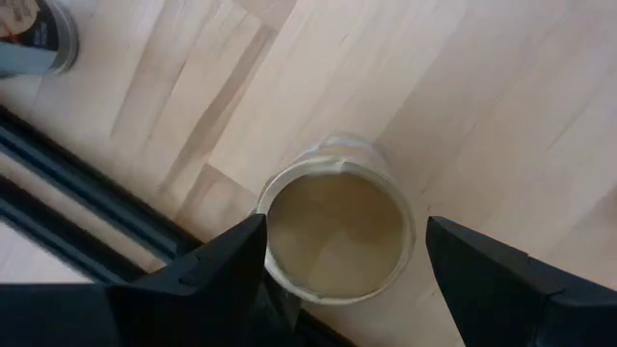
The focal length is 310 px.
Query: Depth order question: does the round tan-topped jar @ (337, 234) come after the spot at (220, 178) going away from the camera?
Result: no
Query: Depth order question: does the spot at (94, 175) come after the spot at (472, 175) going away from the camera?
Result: yes
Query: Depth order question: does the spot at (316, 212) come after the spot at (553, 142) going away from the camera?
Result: no
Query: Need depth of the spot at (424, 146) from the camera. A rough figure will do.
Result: 21 cm
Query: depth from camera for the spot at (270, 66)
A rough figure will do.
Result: 21 cm
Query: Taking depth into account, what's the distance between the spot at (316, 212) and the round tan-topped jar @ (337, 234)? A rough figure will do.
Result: 1 cm
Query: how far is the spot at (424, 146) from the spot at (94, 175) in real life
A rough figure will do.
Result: 25 cm
